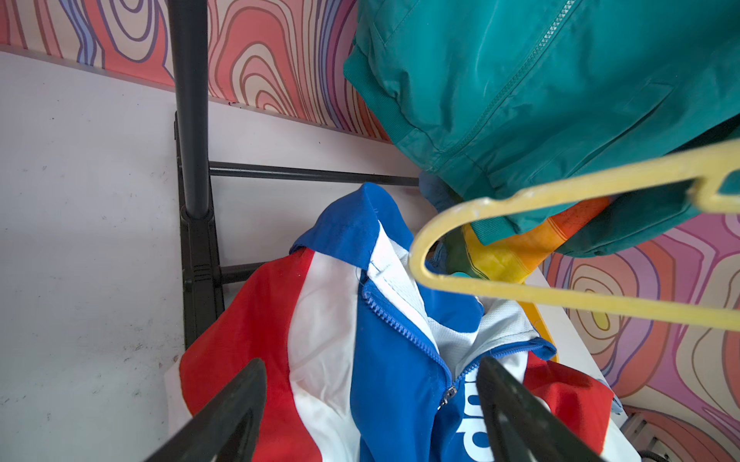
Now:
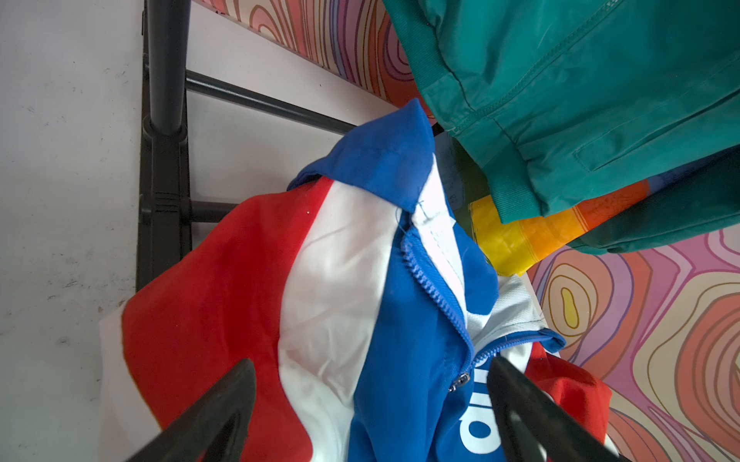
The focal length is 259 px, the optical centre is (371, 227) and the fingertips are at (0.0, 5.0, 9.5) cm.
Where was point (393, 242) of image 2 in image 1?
[357, 291]
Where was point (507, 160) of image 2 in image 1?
[480, 188]
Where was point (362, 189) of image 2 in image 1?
[332, 256]
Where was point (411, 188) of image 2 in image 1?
[363, 252]
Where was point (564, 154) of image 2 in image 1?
[521, 180]
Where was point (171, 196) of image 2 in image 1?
[205, 267]
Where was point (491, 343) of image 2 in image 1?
[477, 357]
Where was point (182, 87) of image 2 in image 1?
[206, 178]
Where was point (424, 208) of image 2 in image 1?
[376, 264]
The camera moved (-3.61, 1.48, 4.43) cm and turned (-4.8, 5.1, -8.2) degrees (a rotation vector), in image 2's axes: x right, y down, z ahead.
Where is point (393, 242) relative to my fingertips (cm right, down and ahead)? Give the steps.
In image 1: (357, 291)
Lens distortion: small
With the camera's turn undone = (357, 291) rotated by (4.8, -5.1, 8.2) degrees = (327, 265)
Disparity in x = 327 - 393 = -66 px
Pixels from centre = 327 - 371 = -44 px
Depth = (focal length * move right - pixels from centre * move ahead) / disparity = (259 * (-3.61) - (-44) * 4.43) / (-66) = (-934.99 - (-194.92)) / (-66) = -740.07 / (-66) = 11.2 cm
Right of the camera = (x - centre x) * depth / focal length = (393 - 371) * 11.2 / 259 = 1.0 cm
Down from the camera = (y - centre y) * depth / focal length = (242 - 227) * 11.2 / 259 = 0.6 cm
Offset = (right, down, depth) - fingertips = (1.0, 0.6, 11.2) - (0.0, 5.0, 9.5) = (1.0, -4.4, 1.7) cm
Between the fingers? no
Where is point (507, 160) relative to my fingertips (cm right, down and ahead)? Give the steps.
In image 1: (480, 188)
Lens distortion: small
With the camera's turn undone = (480, 188) rotated by (4.8, -5.1, 8.2) degrees = (461, 181)
Disparity in x = 461 - 507 = -46 px
Pixels from centre = 461 - 371 = 90 px
Depth = (focal length * move right - pixels from centre * move ahead) / disparity = (259 * (-3.61) - 90 * 4.43) / (-46) = (-934.99 - 398.7) / (-46) = -1333.69 / (-46) = 29.0 cm
Right of the camera ~ 15.2 cm
Down from the camera ~ -7.0 cm
Offset = (right, down, depth) - fingertips = (15.2, -7.0, 29.0) - (0.0, 5.0, 9.5) = (15.2, -12.0, 19.5) cm
Between the fingers? no
